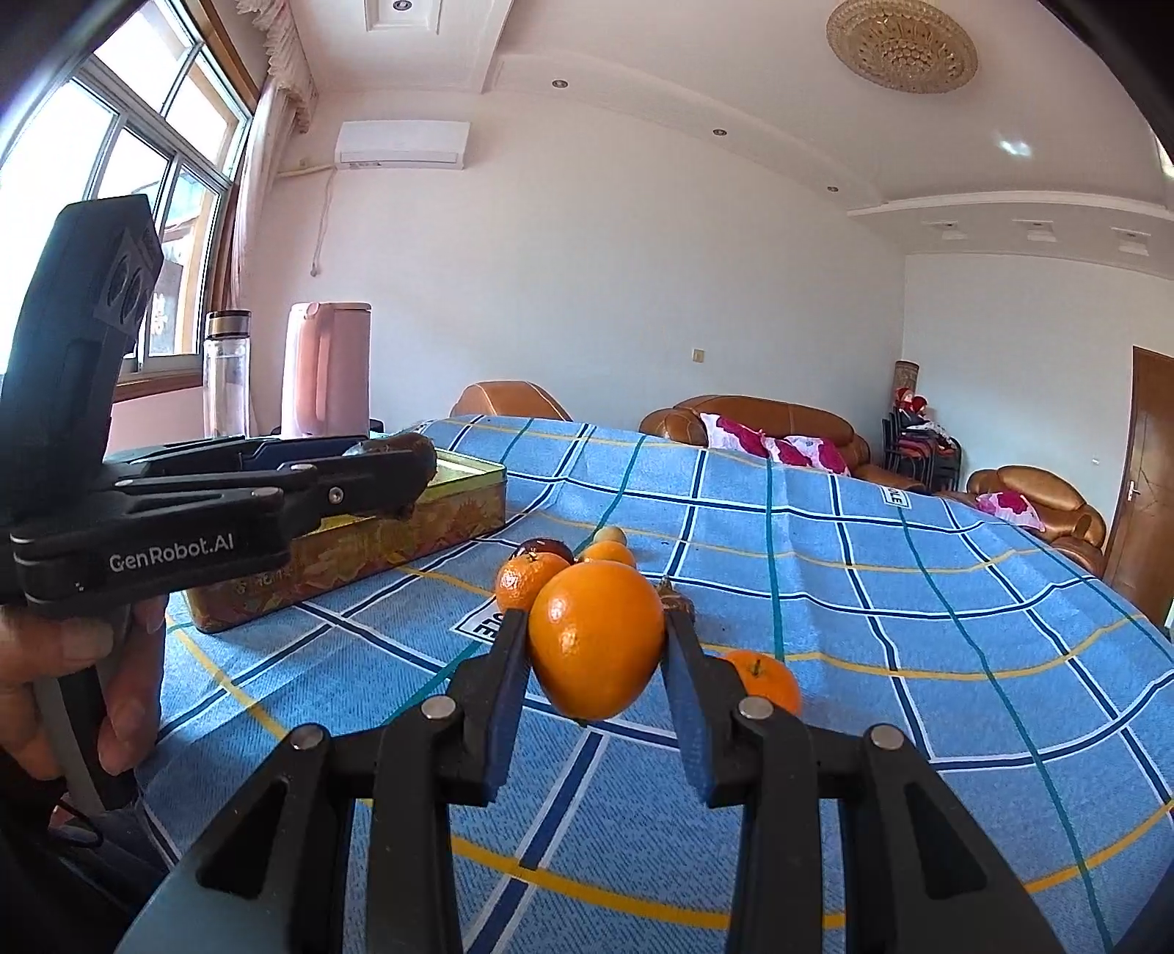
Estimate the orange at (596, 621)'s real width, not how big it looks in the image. Maybe 3.3 centimeters.
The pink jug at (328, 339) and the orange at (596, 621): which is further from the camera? The pink jug sits farther back.
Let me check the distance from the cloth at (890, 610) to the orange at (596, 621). Straight line: 28.8 centimeters.
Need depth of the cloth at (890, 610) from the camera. Estimated at 27.7 centimeters.
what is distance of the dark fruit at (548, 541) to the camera 27.5 centimeters or so.
